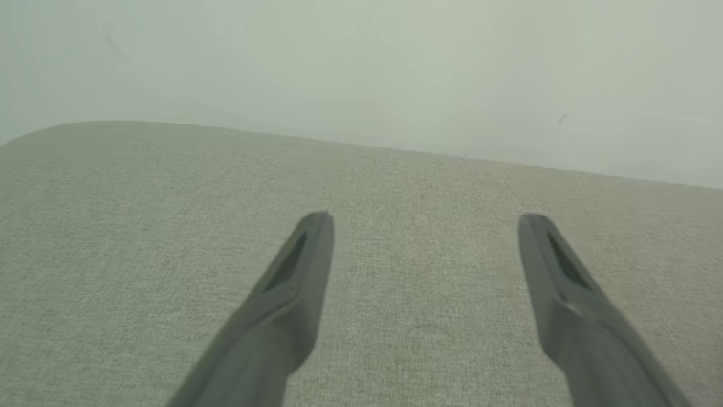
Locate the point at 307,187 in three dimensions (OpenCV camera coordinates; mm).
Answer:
(-40, -13, 364)

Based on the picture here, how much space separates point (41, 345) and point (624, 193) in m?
0.445

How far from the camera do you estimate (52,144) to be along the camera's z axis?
429mm

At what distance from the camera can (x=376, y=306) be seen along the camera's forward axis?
0.255 m

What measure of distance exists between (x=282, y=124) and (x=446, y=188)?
0.326 m

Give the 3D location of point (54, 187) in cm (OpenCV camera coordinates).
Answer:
(-22.1, -1.2, 35.2)

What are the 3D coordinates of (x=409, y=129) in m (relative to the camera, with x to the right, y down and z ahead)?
(0.068, -0.101, 0.633)

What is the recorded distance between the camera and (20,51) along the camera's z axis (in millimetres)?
609

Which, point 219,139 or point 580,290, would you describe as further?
point 219,139

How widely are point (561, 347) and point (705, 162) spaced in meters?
0.730

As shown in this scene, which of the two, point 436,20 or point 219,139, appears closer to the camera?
point 219,139

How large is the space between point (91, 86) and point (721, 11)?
810mm

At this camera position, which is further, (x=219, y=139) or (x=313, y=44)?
(x=313, y=44)

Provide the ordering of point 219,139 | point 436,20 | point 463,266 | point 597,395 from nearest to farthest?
1. point 597,395
2. point 463,266
3. point 219,139
4. point 436,20

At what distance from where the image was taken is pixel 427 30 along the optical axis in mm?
569

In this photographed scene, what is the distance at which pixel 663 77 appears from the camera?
1.886ft

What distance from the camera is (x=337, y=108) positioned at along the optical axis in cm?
62.4

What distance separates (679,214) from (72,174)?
504 millimetres

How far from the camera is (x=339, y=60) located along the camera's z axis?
594 mm

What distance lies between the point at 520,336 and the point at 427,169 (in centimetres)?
20.1

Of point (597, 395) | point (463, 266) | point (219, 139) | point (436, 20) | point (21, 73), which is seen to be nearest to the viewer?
point (597, 395)

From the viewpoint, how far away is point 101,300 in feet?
0.835

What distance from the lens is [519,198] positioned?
1.230 ft
